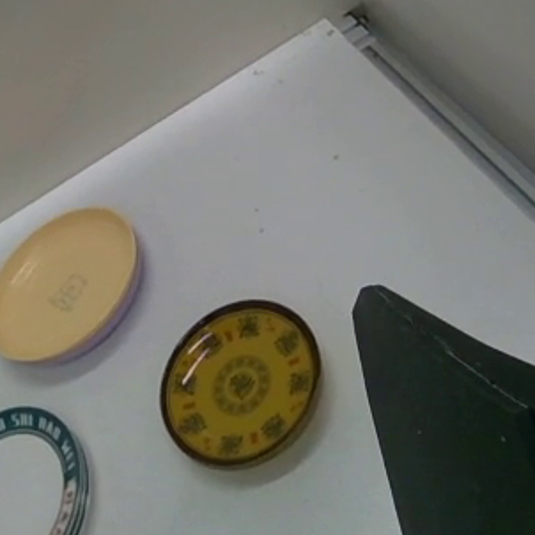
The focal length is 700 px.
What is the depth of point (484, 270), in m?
0.580
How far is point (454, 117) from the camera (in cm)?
70.4
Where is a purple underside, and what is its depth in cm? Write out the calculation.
Location: (62, 284)
Edge pixels: (5, 357), (125, 217)
Apparent size = sqrt((125 - 5)**2 + (357 - 217)**2) = 184 px
Actual size ~ 19.8 cm
Distance from the camera = focal length * actual size / apparent size = 700 * 19.8 / 184 = 75.3 cm
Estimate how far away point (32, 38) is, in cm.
78.9
